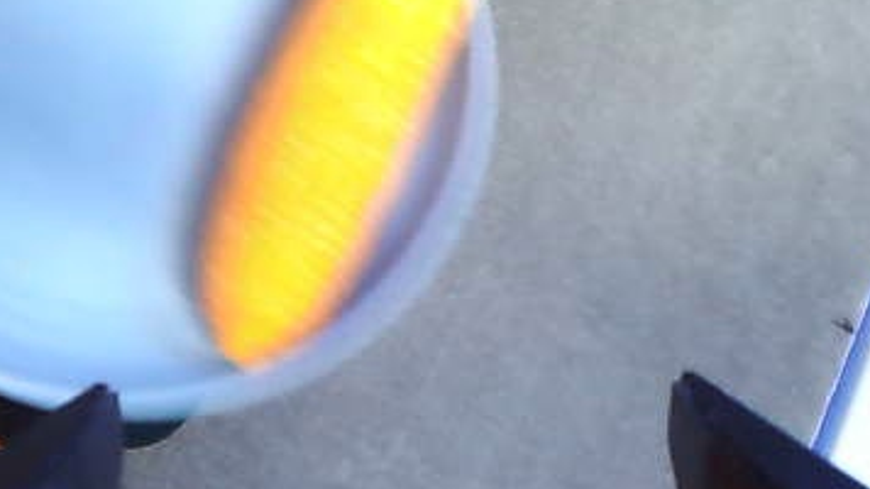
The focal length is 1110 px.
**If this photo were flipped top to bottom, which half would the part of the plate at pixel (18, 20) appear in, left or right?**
left

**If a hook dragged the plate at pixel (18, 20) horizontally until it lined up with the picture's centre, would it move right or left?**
right

